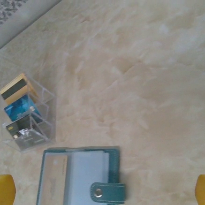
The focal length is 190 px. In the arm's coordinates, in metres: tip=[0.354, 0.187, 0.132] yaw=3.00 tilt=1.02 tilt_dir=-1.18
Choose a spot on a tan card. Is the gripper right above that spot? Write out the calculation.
Tan card: at (55, 180)
Going straight down, the gripper lands at: (183, 184)
Error right in the picture ≈ -0.185 m
Error up in the picture ≈ 0.009 m
Picture right, in the arm's axes = (cos(yaw), sin(yaw)) = (cos(3.00), sin(3.00)) = (-0.990, 0.141)
Picture up, in the arm's axes = (-sin(yaw), cos(yaw)) = (-0.141, -0.990)
Move = error right · picture right + error up · picture up = -0.185 · (-0.990, 0.141) + 0.009 · (-0.141, -0.990) = (0.182, -0.035) m
Target = tip + move = (0.354, 0.187) + (0.182, -0.035) = (0.536, 0.152) m
Length of the move = √(0.182² + (-0.035)²) = 0.185 m
Lined up (within 0.02 m)? 0.185 ≥ 0.02, so no
